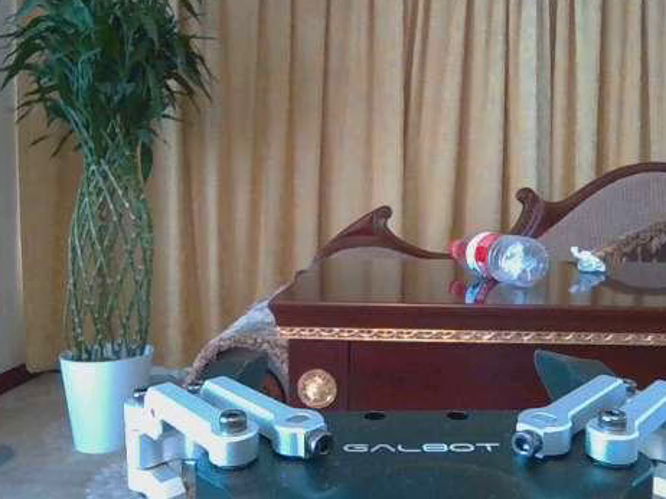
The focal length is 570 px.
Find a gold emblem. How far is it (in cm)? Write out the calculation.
Position in the image: (316, 385)
Opposite edges: (297, 388), (336, 388)
Span in the image = 336 - 297 = 39 px
Actual span ~ 4.3 cm
Depth = focal length * actual span / span in the image = 570 * 4.3 / 39 = 62.8 cm
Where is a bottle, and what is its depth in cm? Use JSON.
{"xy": [513, 260], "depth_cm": 71.6}
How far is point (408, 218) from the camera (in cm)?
272.0
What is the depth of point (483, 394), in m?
0.619
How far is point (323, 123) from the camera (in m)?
2.686
